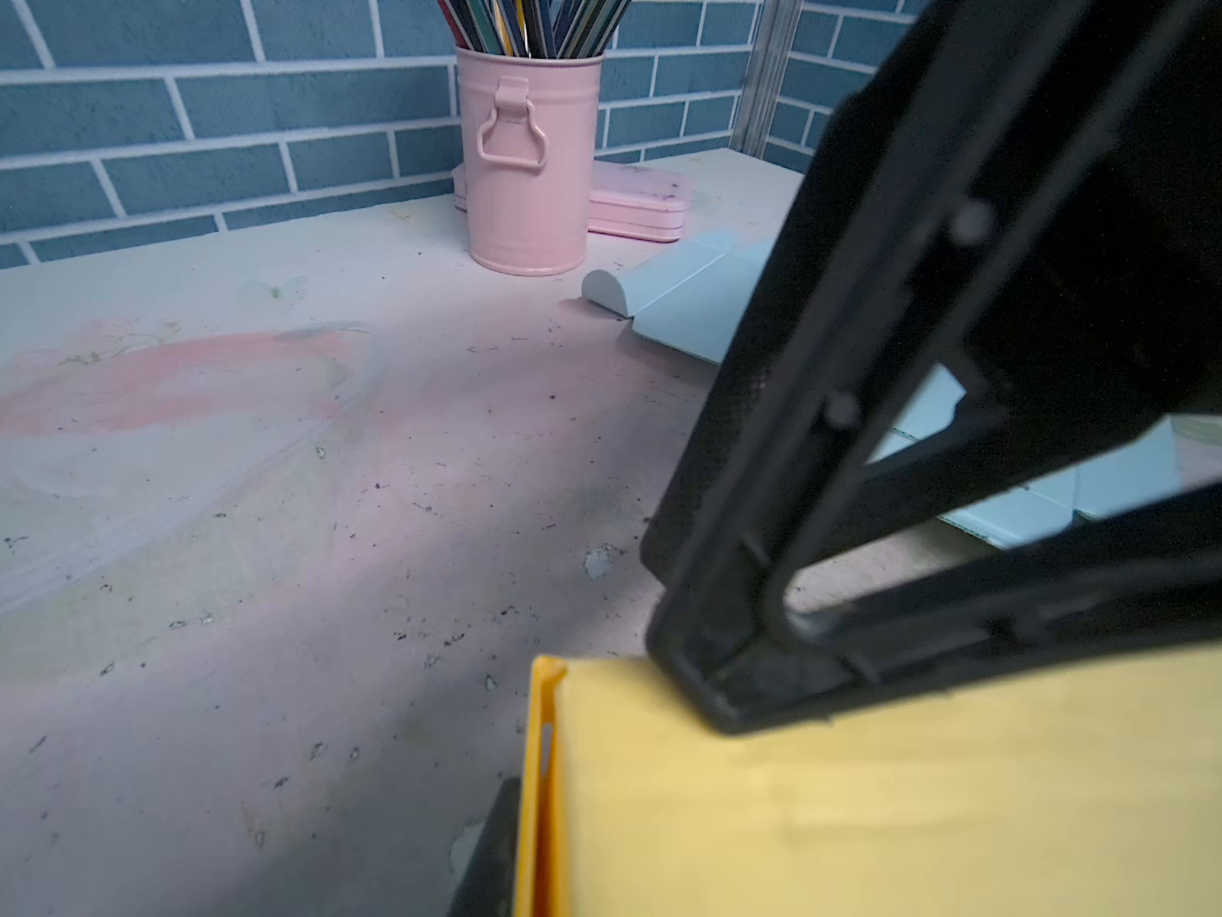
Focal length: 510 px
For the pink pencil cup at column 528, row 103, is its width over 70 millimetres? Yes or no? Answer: Yes.
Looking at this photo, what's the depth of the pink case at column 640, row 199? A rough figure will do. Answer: 42 centimetres.
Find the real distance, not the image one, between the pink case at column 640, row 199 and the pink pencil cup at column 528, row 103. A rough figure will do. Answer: 14 centimetres.
